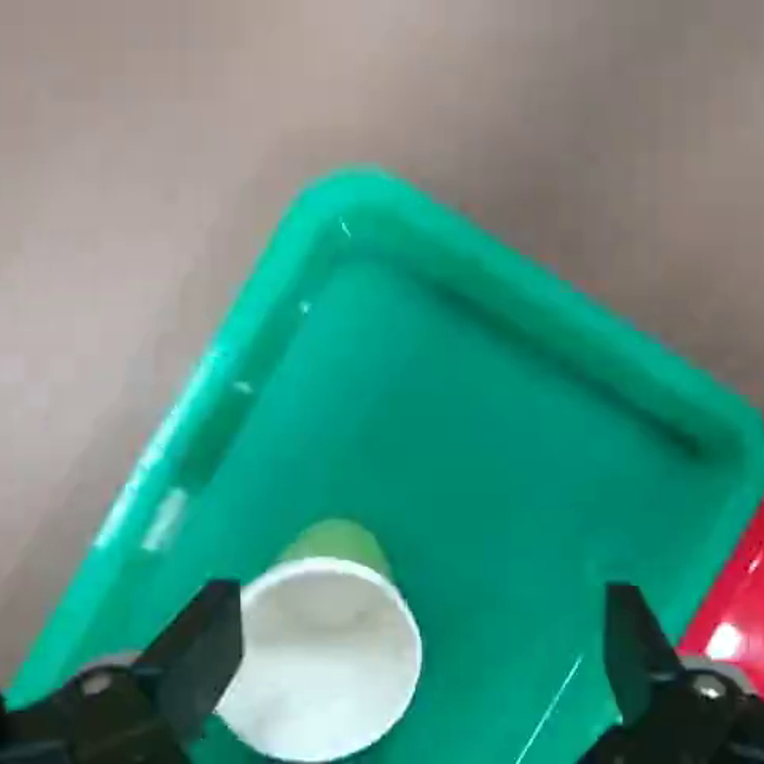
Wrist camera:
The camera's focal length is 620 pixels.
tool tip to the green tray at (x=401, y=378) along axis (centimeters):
16
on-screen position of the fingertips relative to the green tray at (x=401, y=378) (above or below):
below
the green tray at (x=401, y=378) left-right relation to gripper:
left
